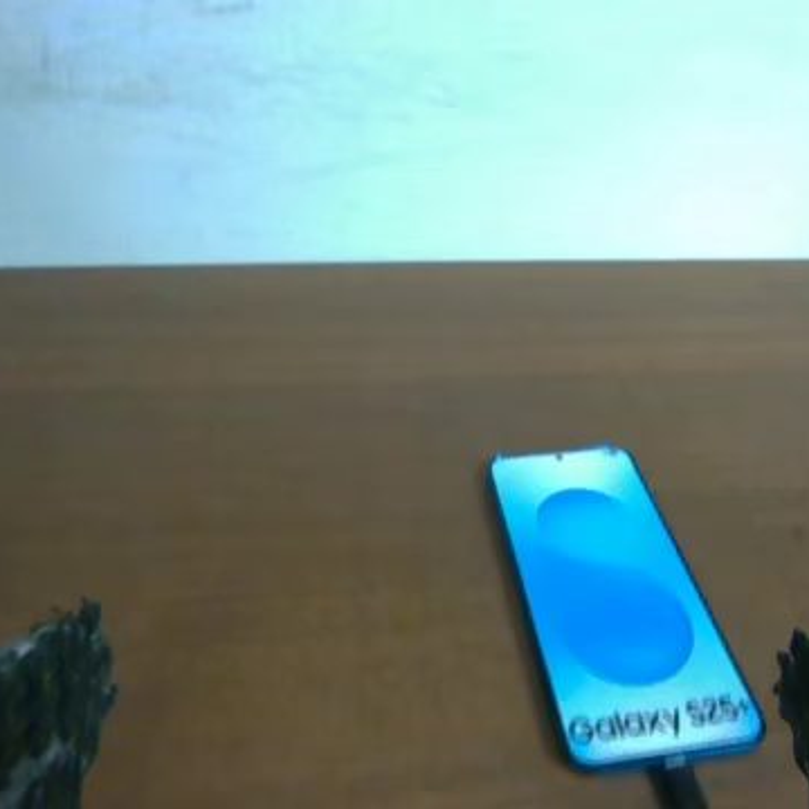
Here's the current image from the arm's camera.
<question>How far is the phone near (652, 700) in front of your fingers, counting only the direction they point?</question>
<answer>Approximately 12.2 cm.</answer>
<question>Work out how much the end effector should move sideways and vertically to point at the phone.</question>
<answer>About 7.1 cm right and 14.3 cm down.</answer>
